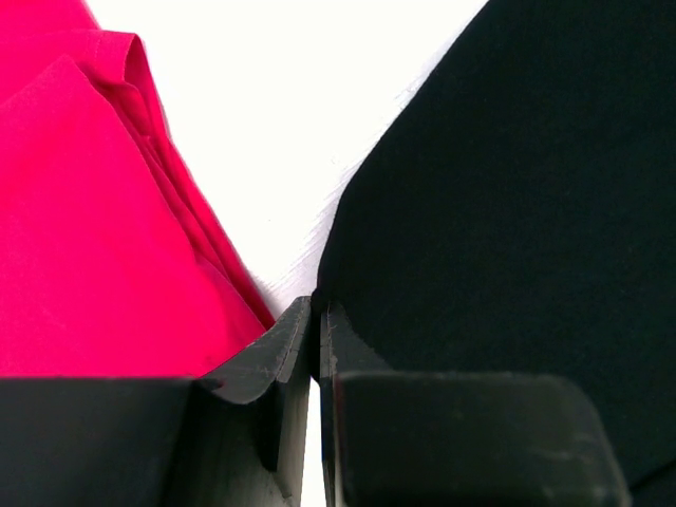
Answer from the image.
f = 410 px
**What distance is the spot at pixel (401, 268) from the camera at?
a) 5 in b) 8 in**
b

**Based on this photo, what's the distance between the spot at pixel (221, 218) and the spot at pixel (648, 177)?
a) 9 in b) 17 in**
a

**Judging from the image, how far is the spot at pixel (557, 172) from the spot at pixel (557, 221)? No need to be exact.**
1 in

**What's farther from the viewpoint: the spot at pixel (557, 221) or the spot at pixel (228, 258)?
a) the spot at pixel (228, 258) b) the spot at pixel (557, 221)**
a

